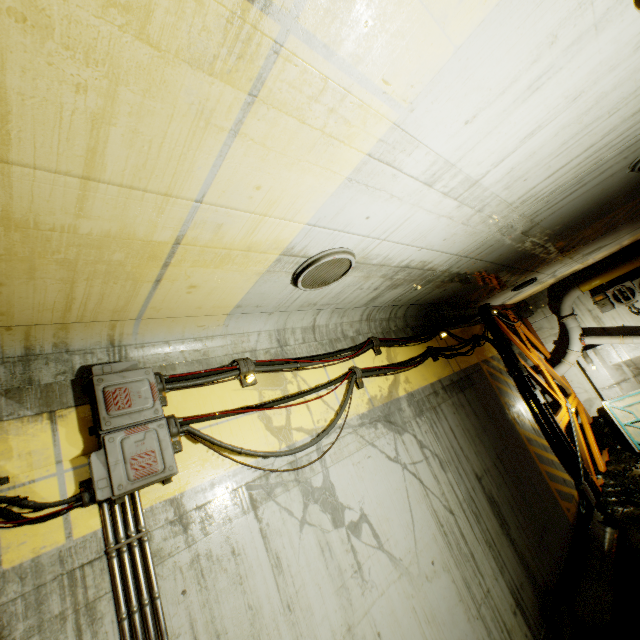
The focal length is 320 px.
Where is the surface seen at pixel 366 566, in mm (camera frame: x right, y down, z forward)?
(591, 3132, 4066)

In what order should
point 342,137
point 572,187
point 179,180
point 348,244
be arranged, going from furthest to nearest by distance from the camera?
point 572,187 → point 348,244 → point 342,137 → point 179,180

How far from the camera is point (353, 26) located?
164 centimetres

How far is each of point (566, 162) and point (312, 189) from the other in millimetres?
3517

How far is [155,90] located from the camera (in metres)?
1.55

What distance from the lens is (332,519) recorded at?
4.09 metres

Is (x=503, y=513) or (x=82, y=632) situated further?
(x=503, y=513)

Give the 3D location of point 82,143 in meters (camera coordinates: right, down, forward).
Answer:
(-1.22, -0.91, 1.64)

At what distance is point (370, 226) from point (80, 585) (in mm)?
4080

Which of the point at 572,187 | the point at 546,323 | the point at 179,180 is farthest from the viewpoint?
the point at 546,323

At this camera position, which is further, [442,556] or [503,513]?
[503,513]

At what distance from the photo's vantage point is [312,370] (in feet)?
16.8

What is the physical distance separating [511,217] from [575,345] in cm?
1196

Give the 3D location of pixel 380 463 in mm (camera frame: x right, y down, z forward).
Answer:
(956, 2268, 5059)

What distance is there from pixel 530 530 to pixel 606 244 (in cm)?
927

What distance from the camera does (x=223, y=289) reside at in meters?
3.52

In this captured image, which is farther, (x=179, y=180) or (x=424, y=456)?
(x=424, y=456)

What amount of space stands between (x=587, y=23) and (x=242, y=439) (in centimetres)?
475

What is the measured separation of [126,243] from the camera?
2.37 m

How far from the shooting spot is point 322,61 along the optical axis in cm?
174

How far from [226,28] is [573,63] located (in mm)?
2691

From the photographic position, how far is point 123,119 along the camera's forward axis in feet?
5.30

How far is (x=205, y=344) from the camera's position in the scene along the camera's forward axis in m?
4.12
